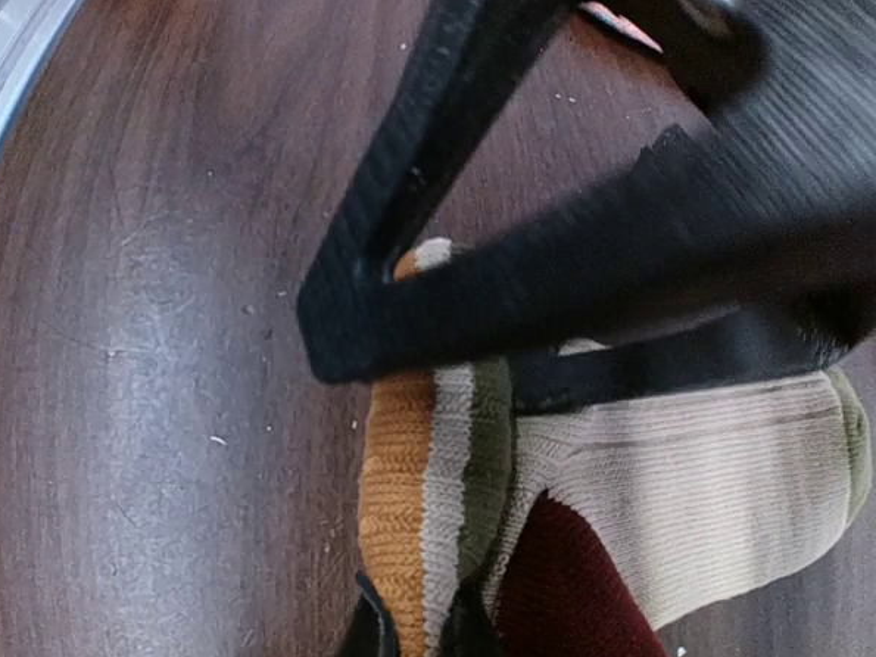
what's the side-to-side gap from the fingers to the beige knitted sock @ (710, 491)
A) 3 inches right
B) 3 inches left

A) 3 inches right

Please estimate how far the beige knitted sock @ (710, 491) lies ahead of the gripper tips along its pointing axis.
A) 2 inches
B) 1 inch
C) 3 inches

B) 1 inch

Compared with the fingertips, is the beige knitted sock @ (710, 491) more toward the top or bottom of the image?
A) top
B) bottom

A) top

